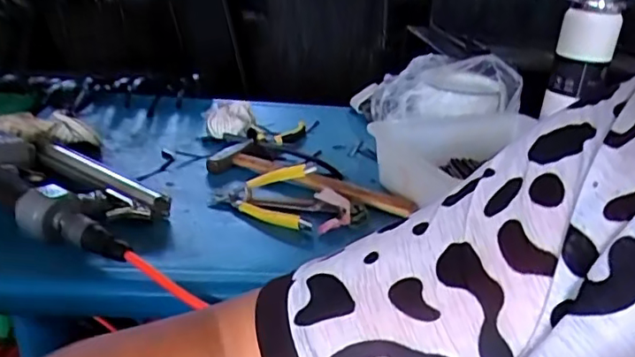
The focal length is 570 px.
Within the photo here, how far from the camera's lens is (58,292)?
1.676 ft

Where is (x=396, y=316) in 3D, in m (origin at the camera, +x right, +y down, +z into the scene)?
(0.029, 0.050, 0.208)

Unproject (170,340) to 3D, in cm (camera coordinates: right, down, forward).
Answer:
(-6.0, 6.7, 23.4)

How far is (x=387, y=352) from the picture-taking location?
20.8cm

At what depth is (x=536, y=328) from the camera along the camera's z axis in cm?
19.5

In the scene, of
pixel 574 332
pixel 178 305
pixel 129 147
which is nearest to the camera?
pixel 574 332

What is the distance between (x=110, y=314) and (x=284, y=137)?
15.01 inches

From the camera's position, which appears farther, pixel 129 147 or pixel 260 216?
pixel 129 147

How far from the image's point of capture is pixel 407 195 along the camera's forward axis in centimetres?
67.2

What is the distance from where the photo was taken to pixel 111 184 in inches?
24.72

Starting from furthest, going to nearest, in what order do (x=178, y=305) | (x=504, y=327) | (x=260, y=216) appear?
(x=260, y=216)
(x=178, y=305)
(x=504, y=327)

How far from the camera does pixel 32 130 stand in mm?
710

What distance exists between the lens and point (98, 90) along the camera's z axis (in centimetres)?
95.2

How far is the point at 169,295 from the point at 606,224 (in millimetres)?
409

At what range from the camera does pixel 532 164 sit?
0.693 feet

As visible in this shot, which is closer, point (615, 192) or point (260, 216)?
point (615, 192)

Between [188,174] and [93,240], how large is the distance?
0.699 feet

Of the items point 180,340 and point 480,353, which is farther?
point 180,340

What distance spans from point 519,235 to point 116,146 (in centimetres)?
69.7

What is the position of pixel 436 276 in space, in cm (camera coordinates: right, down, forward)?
(4.3, 3.6, 20.8)

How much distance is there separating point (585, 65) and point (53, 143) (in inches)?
30.39

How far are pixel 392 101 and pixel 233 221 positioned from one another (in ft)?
1.283

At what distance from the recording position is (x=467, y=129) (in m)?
0.847
